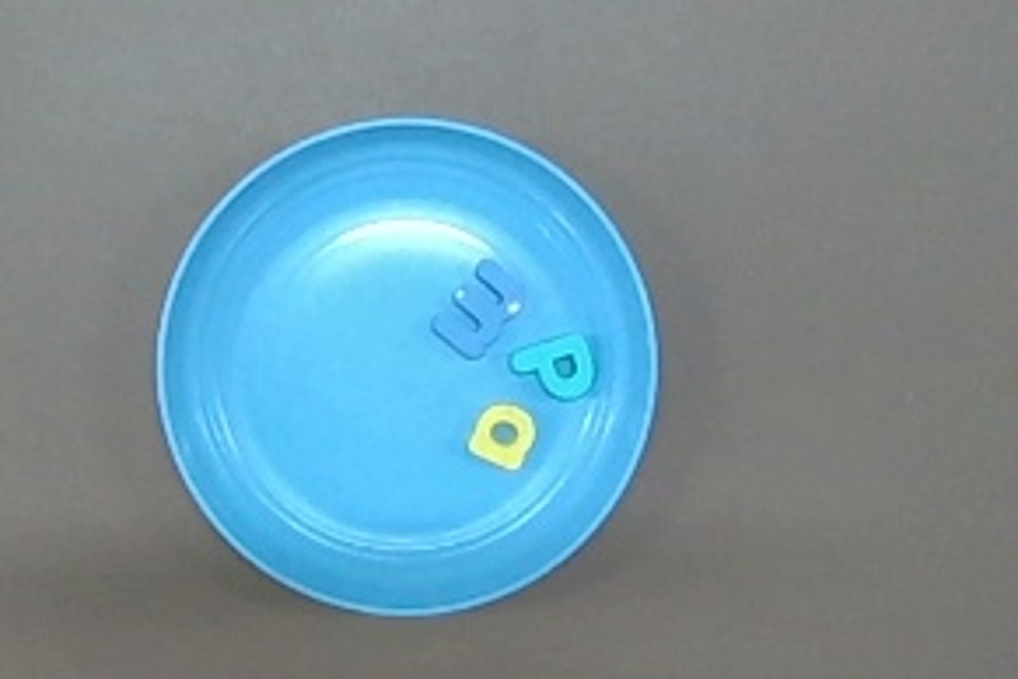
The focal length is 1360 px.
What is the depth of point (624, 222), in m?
0.550
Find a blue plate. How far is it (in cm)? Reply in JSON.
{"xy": [404, 358], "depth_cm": 55.3}
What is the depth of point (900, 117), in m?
0.544
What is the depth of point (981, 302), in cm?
55.6
